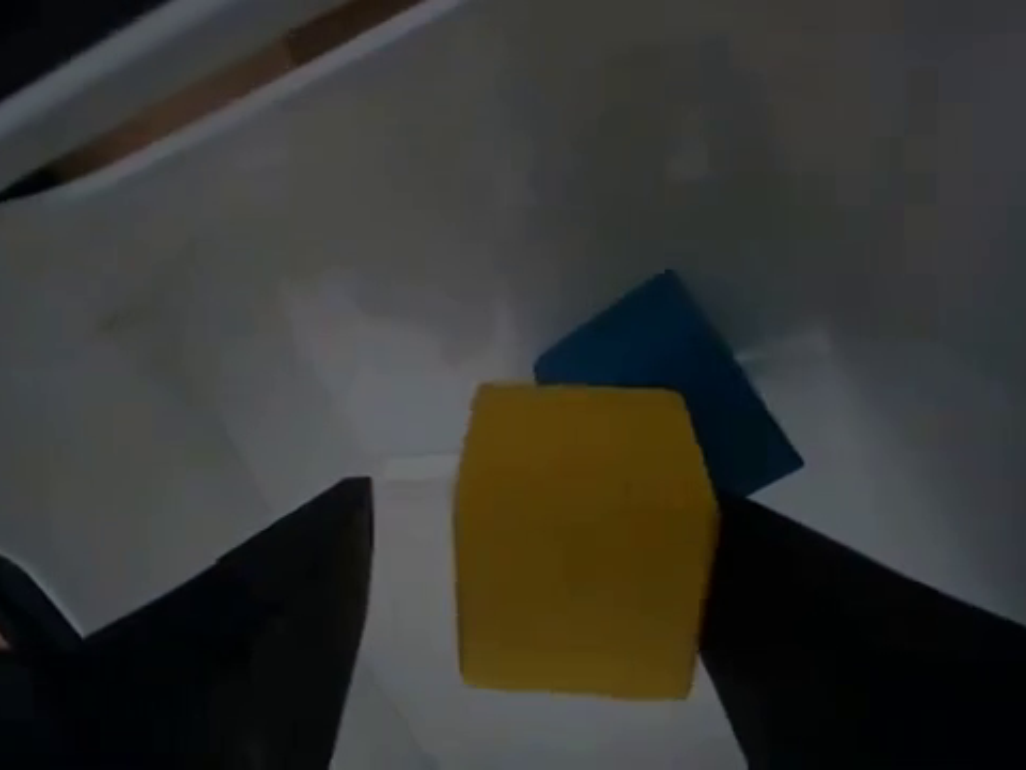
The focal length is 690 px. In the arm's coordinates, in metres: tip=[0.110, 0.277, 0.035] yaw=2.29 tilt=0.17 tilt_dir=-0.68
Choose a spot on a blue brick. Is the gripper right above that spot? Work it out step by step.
Blue brick: at (697, 368)
Spot straight below the gripper: (528, 511)
Offset right in the picture: about 0.026 m
Offset up in the picture: about 0.020 m
Picture right, in the arm's axes = (cos(yaw), sin(yaw)) = (cos(2.29), sin(2.29)) = (-0.659, 0.752)
Picture up, in the arm's axes = (-sin(yaw), cos(yaw)) = (-0.752, -0.659)
Move = offset right * picture right + offset up * picture up = 0.026 * (-0.659, 0.752) + 0.020 * (-0.752, -0.659) = (-0.032, 0.006) m
New position = tip + move = (0.110, 0.277) + (-0.032, 0.006) = (0.078, 0.283) m
Distance to move = sqrt((-0.032)^2 + 0.006^2) = 0.033 m
Lined up (within 0.02 m)? 0.033 >= 0.02, so no
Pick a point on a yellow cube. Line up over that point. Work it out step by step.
Yellow cube: at (580, 535)
Spot straight below the gripper: (528, 511)
Offset right in the picture: about 0.008 m
Offset up in the picture: about 0.011 m (measured in the arm's xy plane; from this camera angle, the point appears below the landing spot)
Picture right, in the arm's axes = (cos(yaw), sin(yaw)) = (cos(2.29), sin(2.29)) = (-0.659, 0.752)
Picture up, in the arm's axes = (-sin(yaw), cos(yaw)) = (-0.752, -0.659)
Move = offset right * picture right + offset up * picture up = 0.008 * (-0.659, 0.752) + 0.011 * (-0.752, -0.659) = (-0.014, -0.001) m
New position = tip + move = (0.110, 0.277) + (-0.014, -0.001) = (0.096, 0.276) m
Distance to move = sqrt((-0.014)^2 + (-0.001)^2) = 0.014 m
Lined up before moving (within 0.02 m)? 0.014 < 0.02, so yes
